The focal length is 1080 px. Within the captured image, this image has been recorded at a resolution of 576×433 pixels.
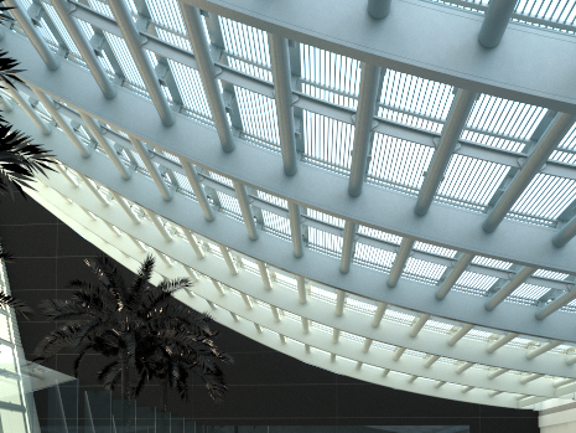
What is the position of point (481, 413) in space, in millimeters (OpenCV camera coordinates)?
(7001, 7106, 39220)

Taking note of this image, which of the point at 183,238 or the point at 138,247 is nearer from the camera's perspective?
the point at 183,238

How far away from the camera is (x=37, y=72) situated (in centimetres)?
1616

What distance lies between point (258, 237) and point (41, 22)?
24.4 ft

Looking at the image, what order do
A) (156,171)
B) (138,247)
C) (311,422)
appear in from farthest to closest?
1. (311,422)
2. (138,247)
3. (156,171)

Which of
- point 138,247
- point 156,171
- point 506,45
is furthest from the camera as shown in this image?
point 138,247

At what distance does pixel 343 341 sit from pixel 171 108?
60.6 ft

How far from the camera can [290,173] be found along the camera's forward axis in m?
15.6

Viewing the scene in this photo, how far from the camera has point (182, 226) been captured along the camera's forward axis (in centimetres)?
2197

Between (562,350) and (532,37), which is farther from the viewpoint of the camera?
(562,350)

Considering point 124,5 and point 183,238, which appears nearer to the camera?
point 124,5

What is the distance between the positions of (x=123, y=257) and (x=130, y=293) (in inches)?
490

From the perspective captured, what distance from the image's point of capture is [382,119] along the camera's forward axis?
12.7m

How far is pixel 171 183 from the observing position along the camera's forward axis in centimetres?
2210

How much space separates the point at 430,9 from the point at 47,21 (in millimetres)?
7352

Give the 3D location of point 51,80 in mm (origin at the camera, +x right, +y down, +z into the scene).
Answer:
(-3466, -1974, 16123)

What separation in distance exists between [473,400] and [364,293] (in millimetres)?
18821

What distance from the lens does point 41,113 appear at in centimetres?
2273

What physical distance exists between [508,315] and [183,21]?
462 inches

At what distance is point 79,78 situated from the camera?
1611 centimetres

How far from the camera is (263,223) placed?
71.7ft

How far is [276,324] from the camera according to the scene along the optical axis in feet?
110

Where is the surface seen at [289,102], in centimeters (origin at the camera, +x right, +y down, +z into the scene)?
(0, -126, 1272)
